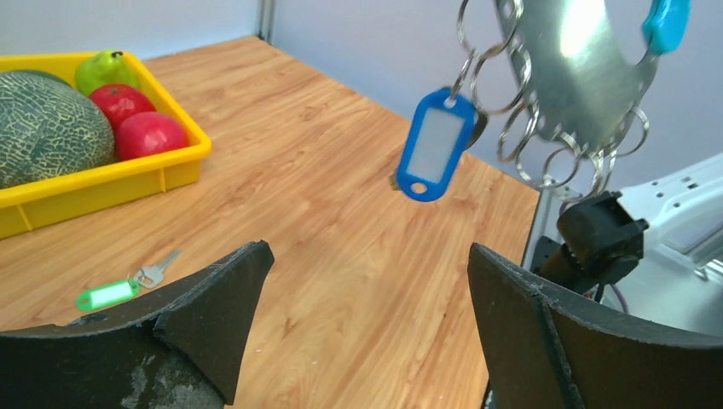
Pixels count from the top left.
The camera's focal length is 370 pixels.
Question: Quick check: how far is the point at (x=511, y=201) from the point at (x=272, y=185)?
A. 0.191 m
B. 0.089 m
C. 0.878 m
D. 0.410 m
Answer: D. 0.410 m

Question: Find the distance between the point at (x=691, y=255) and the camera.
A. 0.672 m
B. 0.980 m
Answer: A. 0.672 m

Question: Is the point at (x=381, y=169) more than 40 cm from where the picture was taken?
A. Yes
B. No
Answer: A. Yes

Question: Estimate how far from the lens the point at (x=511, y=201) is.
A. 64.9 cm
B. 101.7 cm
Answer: A. 64.9 cm

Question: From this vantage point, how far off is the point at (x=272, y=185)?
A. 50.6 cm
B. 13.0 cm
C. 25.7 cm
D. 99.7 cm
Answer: A. 50.6 cm

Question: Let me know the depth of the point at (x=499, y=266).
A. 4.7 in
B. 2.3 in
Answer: A. 4.7 in

